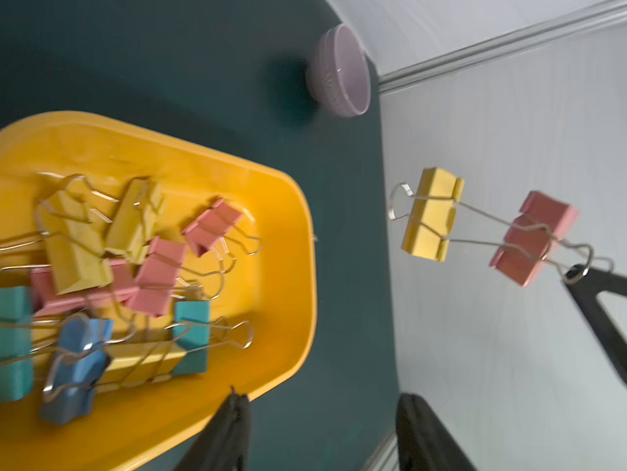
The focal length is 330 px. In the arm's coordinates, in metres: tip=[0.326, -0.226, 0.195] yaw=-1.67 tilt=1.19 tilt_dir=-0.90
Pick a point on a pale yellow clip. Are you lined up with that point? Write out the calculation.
Pale yellow clip: pixel (81, 270)
Where the gripper would land if lowered vertically: (43, 366)
Gap right in the image ≈ 0.001 m
Gap up in the image ≈ 0.046 m
Image right, in the arm's axes = (cos(yaw), sin(yaw)) = (cos(-1.67), sin(-1.67)) = (-0.099, -0.995)
Image up, in the arm's axes = (-sin(yaw), cos(yaw)) = (0.995, -0.099)
Move = gap right · image right + gap up · image up = 0.001 · (-0.099, -0.995) + 0.046 · (0.995, -0.099) = (0.046, -0.006) m
New position = tip + move = (0.326, -0.226) + (0.046, -0.006) = (0.372, -0.232) m
Length of the move = √(0.046² + (-0.006)²) = 0.046 m
Lined up (within 0.02 m)? 0.046 ≥ 0.02, so no
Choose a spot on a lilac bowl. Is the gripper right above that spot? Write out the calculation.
Lilac bowl: pixel (332, 87)
Where the gripper would land if lowered vertically: (43, 366)
Gap right in the image ≈ 0.245 m
Gap up in the image ≈ 0.289 m
Image right, in the arm's axes = (cos(yaw), sin(yaw)) = (cos(-1.67), sin(-1.67)) = (-0.099, -0.995)
Image up, in the arm's axes = (-sin(yaw), cos(yaw)) = (0.995, -0.099)
Move = gap right · image right + gap up · image up = 0.245 · (-0.099, -0.995) + 0.289 · (0.995, -0.099) = (0.263, -0.272) m
New position = tip + move = (0.326, -0.226) + (0.263, -0.272) = (0.589, -0.498) m
Length of the move = √(0.263² + (-0.272)²) = 0.378 m
Lined up (within 0.02 m)? 0.378 ≥ 0.02, so no
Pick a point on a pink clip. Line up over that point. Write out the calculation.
Pink clip: pixel (543, 211)
Where the gripper would land if lowered vertically: (43, 366)
Gap right in the image ≈ 0.132 m
Gap up in the image ≈ 0.078 m
Image right, in the arm's axes = (cos(yaw), sin(yaw)) = (cos(-1.67), sin(-1.67)) = (-0.099, -0.995)
Image up, in the arm's axes = (-sin(yaw), cos(yaw)) = (0.995, -0.099)
Move = gap right · image right + gap up · image up = 0.132 · (-0.099, -0.995) + 0.078 · (0.995, -0.099) = (0.065, -0.139) m
New position = tip + move = (0.326, -0.226) + (0.065, -0.139) = (0.391, -0.365) m
Length of the move = √(0.065² + (-0.139)²) = 0.153 m
Already lined up (within 0.02 m)? 0.153 ≥ 0.02, so no
